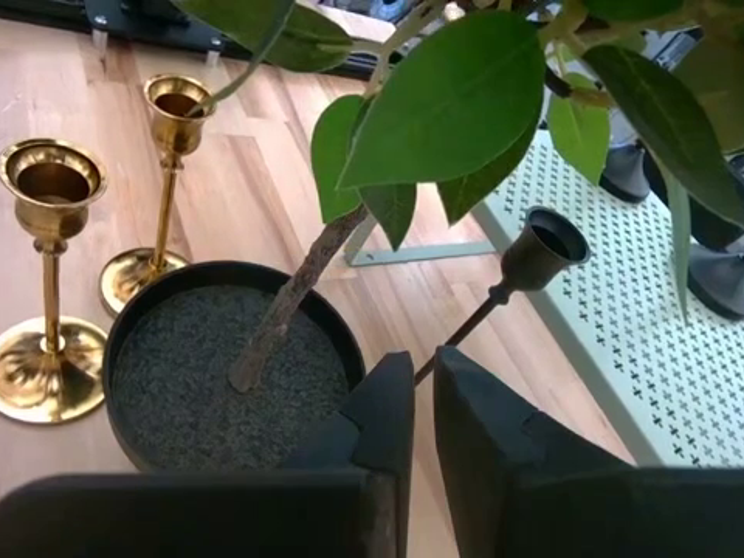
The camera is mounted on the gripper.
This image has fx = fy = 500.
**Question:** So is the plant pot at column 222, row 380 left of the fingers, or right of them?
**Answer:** Left.

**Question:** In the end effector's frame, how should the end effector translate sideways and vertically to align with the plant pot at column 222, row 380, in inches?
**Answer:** Left by 3.4 in, then down by 2.9 in.

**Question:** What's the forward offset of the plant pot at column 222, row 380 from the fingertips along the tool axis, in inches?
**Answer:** 4.4 in.

